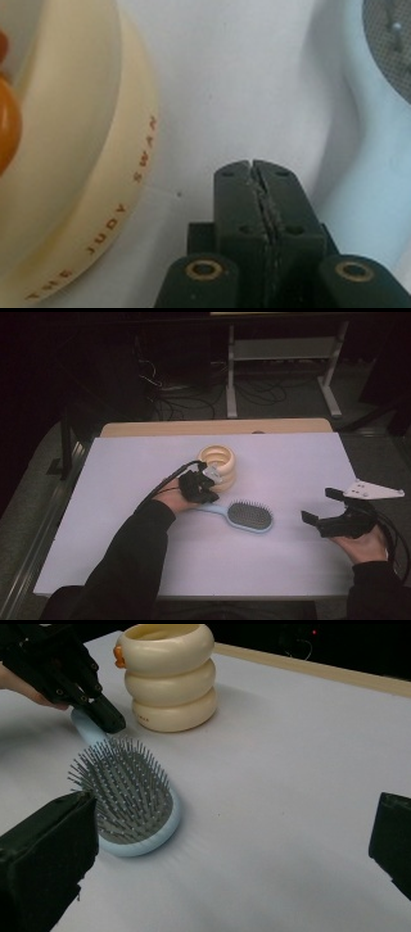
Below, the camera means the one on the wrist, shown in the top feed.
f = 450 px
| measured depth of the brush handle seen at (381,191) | 11 cm |
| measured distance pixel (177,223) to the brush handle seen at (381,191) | 6 cm |
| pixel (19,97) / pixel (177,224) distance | 7 cm |
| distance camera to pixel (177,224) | 13 cm |
